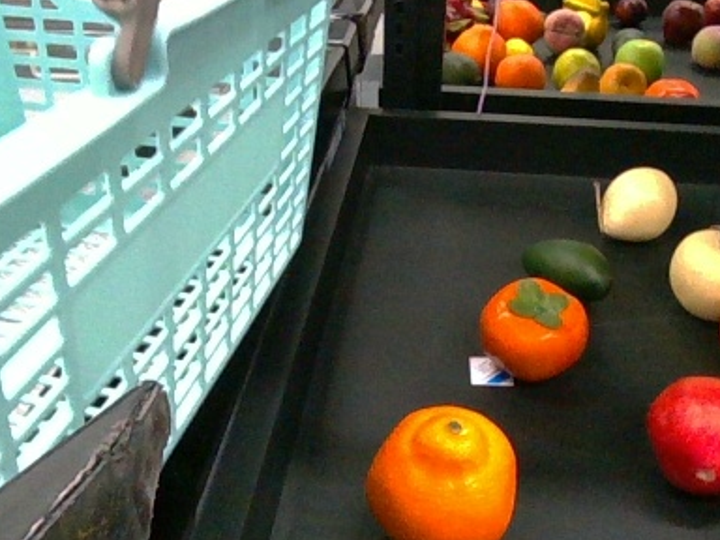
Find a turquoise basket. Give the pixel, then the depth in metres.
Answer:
(25, 79), 0.461 metres

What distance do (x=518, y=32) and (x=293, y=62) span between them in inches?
33.19

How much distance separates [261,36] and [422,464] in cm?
26.6

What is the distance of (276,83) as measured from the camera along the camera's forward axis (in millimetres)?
366

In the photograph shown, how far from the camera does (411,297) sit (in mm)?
728

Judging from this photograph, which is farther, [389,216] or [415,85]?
[415,85]

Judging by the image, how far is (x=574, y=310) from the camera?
61.7 centimetres

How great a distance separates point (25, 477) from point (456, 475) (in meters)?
0.396

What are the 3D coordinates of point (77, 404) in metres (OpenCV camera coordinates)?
(-0.096, 0.046, 0.261)

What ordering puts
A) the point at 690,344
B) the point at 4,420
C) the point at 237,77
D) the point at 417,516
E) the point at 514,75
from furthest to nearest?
the point at 514,75 > the point at 690,344 > the point at 417,516 > the point at 237,77 > the point at 4,420

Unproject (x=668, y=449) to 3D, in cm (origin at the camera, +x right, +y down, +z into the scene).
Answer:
(21.2, 12.3, 50.5)

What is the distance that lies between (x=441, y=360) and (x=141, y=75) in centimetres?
46.1

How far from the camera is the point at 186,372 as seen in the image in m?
0.381

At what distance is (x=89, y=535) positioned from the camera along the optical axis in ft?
0.264

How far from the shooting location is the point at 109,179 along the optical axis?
0.784ft

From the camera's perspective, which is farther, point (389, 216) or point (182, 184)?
point (389, 216)

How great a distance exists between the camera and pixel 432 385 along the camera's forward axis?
62.1 cm

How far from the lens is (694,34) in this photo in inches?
45.86
